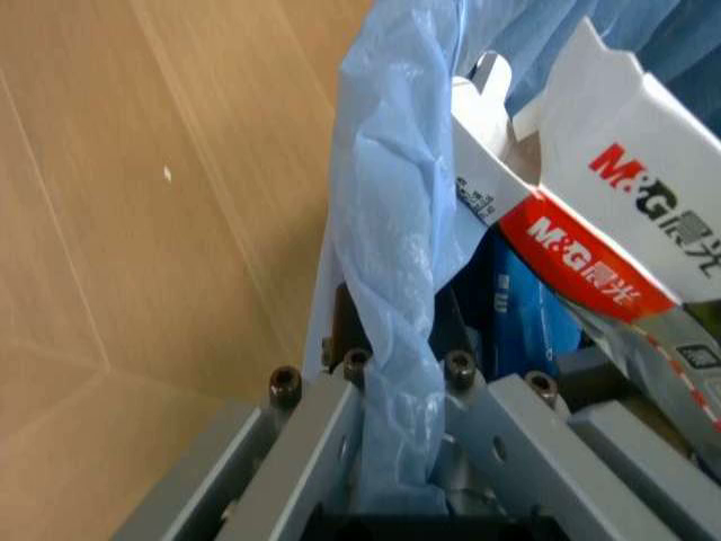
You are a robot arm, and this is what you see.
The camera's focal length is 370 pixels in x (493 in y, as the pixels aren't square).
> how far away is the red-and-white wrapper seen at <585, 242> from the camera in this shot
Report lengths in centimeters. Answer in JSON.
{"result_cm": 12.9}
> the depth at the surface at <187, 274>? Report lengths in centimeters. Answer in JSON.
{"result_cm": 38.9}
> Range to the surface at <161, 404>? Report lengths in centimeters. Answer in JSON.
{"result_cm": 36.1}
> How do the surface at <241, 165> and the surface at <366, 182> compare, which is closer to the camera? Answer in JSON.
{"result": "surface at <366, 182>"}
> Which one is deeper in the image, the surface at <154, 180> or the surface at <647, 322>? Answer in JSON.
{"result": "surface at <154, 180>"}
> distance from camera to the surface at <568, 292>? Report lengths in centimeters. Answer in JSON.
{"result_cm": 14.5}
